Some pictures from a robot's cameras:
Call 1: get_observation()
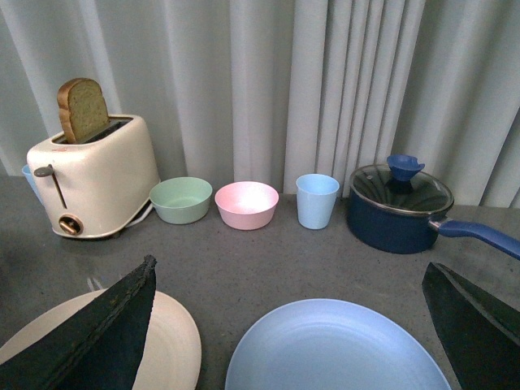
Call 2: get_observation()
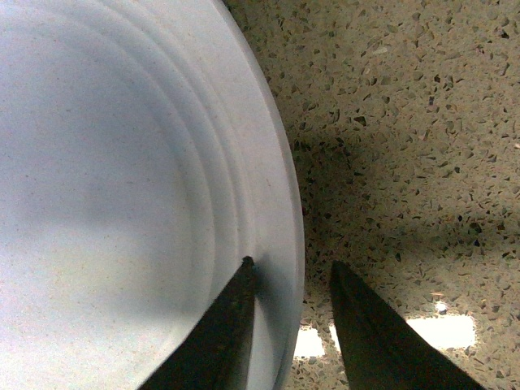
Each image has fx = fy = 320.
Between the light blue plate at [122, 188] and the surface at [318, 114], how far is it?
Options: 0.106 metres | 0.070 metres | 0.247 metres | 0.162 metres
0.070 metres
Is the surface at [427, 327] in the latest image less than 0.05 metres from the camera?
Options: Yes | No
No
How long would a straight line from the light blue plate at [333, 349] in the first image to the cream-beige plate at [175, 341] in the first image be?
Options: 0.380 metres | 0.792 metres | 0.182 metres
0.182 metres
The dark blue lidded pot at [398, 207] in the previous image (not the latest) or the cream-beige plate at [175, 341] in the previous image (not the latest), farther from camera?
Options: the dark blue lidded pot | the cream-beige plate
the dark blue lidded pot
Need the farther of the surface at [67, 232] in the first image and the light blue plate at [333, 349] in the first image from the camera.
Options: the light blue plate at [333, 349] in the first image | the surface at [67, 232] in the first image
the surface at [67, 232] in the first image
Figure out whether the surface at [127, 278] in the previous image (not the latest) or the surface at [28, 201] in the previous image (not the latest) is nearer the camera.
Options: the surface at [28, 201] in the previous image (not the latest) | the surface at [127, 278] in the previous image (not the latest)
the surface at [127, 278] in the previous image (not the latest)
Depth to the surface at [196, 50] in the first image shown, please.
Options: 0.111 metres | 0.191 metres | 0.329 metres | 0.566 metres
0.566 metres
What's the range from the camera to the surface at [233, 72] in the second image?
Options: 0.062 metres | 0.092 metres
0.092 metres
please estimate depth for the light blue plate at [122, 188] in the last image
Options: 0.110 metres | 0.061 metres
0.110 metres
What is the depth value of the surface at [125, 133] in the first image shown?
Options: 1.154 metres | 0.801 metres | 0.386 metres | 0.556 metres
0.556 metres
